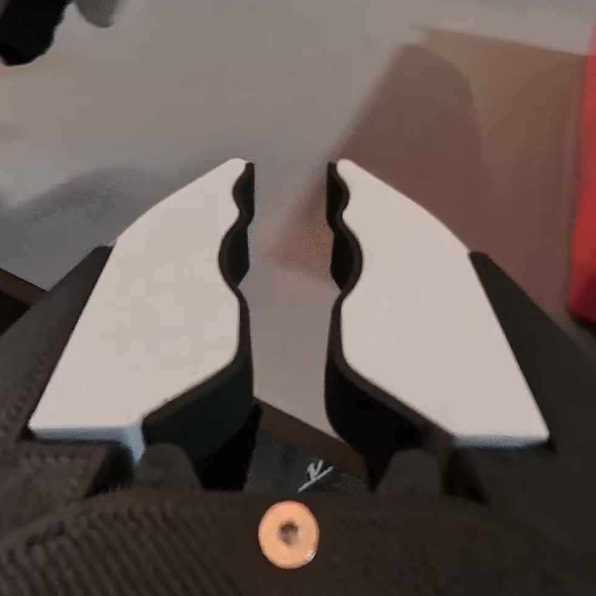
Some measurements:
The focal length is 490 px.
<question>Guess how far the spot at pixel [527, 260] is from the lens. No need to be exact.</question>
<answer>Roughly 26 cm from the viewpoint.</answer>
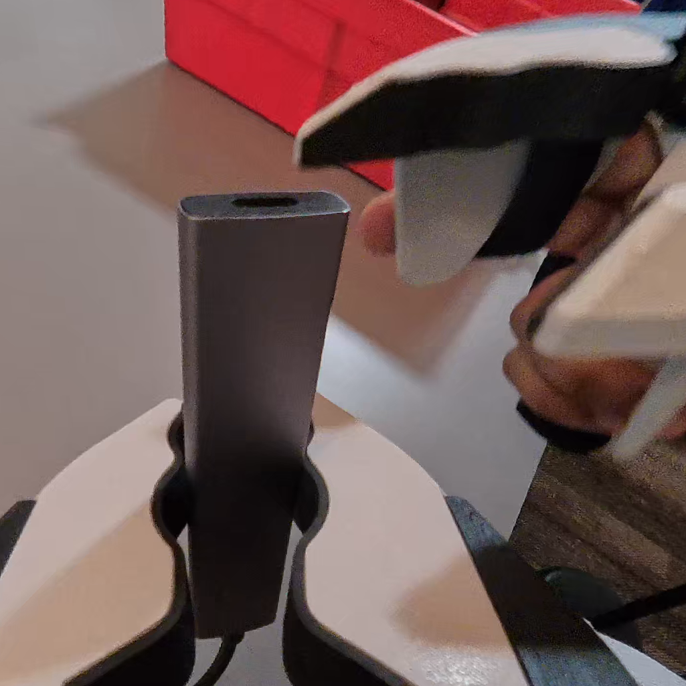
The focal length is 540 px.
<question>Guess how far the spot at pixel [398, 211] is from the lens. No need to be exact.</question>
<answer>Roughly 15 cm from the viewpoint.</answer>
